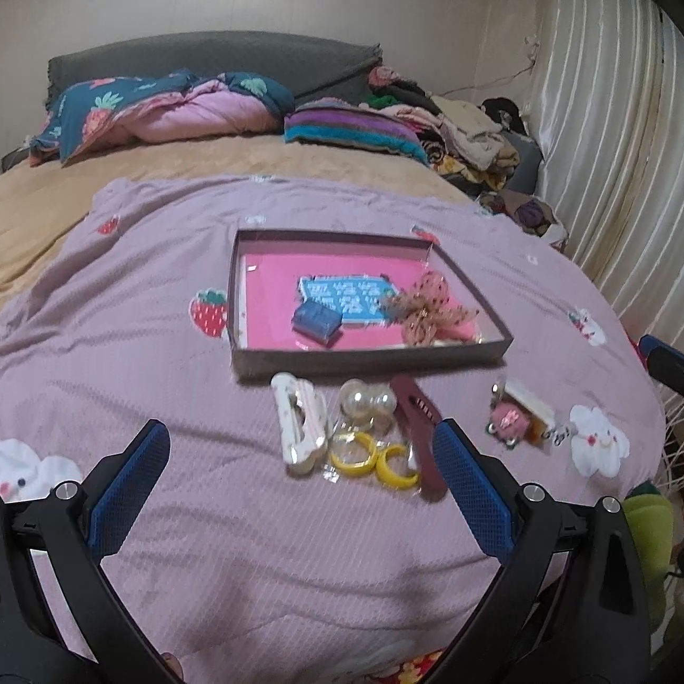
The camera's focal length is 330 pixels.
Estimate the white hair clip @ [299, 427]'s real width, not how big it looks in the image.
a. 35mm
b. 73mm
a
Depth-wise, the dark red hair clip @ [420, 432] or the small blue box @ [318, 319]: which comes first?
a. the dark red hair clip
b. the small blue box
a
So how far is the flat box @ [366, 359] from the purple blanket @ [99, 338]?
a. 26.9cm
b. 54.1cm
a
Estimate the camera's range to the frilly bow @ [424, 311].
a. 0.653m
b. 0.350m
b
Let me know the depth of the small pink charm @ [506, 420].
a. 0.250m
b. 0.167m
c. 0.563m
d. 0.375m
a
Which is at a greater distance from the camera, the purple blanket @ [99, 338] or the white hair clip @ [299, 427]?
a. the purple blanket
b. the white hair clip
a
